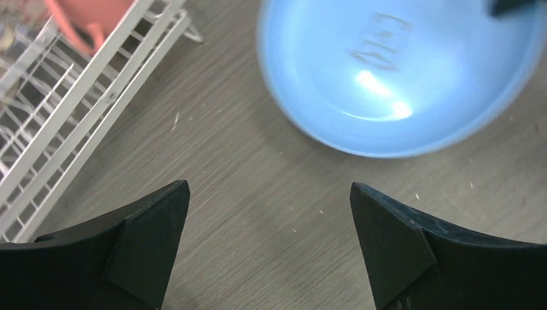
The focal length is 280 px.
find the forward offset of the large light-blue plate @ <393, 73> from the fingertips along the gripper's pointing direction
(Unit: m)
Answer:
0.118 m from the fingertips.
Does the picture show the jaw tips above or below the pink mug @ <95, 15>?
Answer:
The jaw tips appear below the pink mug @ <95, 15> in the picture.
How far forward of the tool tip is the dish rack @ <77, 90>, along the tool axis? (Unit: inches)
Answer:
Something like 5.5 in.
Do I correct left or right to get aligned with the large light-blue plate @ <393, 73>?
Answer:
Right.
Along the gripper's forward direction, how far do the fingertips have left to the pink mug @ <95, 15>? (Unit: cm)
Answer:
Roughly 24.6 cm ahead of the tips.
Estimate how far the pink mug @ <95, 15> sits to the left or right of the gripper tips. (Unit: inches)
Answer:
Close to 7.9 in to the left.
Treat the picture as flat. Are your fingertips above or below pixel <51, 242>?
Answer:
The fingertips appear above pixel <51, 242> in the picture.
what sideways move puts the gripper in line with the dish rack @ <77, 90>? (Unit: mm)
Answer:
Close to 188 mm to the left.
